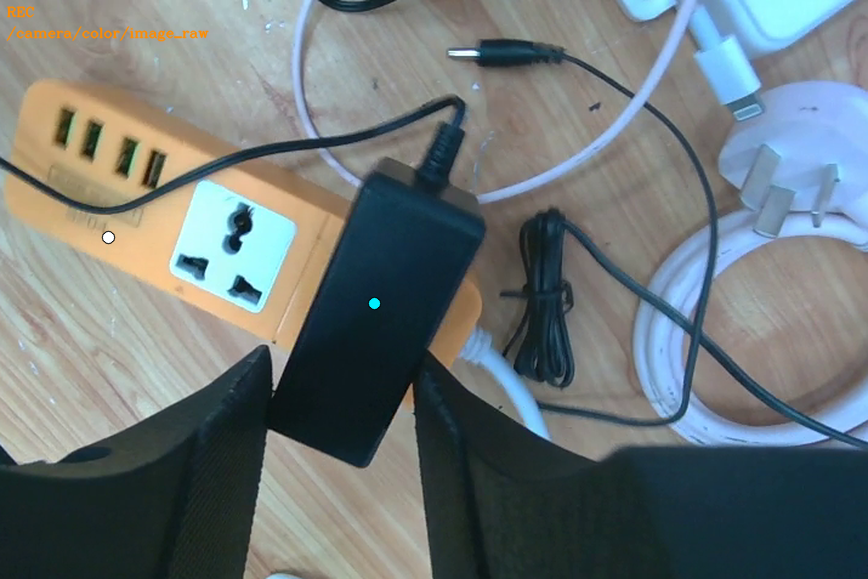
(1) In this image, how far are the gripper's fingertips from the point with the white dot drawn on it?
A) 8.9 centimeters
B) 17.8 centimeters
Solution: A
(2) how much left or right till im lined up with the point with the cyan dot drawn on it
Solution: Right 0.9 centimeters.
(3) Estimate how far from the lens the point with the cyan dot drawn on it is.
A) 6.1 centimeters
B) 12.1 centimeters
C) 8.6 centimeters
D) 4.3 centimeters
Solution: B
